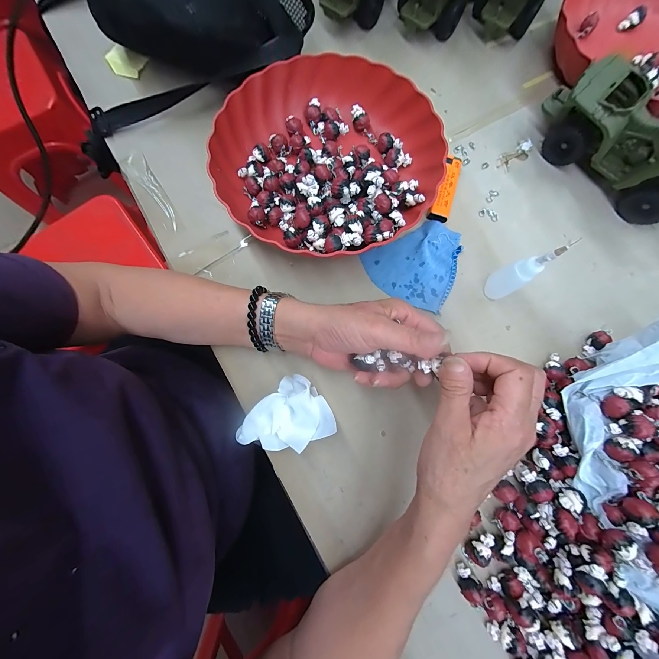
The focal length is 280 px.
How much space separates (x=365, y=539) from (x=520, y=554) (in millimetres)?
142

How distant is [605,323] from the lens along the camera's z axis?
0.317 m

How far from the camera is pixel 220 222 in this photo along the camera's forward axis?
0.326 m

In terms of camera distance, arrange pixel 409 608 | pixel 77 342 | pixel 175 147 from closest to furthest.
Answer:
pixel 409 608, pixel 77 342, pixel 175 147

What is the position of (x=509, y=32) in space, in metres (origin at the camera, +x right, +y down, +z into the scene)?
(0.248, -0.409, 0.387)

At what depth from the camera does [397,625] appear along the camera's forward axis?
0.679 ft

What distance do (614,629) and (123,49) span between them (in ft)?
2.534

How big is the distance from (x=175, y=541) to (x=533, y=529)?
30.7cm

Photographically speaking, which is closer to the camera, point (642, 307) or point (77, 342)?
point (77, 342)

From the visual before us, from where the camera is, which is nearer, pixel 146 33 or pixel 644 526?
pixel 644 526

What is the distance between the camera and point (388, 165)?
1.094 feet

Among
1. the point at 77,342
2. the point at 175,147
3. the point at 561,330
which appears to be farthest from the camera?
the point at 175,147

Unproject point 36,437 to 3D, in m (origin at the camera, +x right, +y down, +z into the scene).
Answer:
(-0.174, 0.065, 0.168)

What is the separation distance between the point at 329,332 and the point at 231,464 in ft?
0.802

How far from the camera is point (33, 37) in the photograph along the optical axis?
2.308 ft

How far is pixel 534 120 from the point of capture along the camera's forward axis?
0.364 m

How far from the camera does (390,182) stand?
1.066 feet

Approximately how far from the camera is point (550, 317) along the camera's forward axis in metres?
0.320

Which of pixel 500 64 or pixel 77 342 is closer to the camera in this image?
pixel 77 342

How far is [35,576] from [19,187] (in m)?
0.992

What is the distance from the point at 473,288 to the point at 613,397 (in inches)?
6.12

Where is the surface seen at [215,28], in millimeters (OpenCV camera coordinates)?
(-117, -309, 288)

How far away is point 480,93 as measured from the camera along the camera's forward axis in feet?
1.238
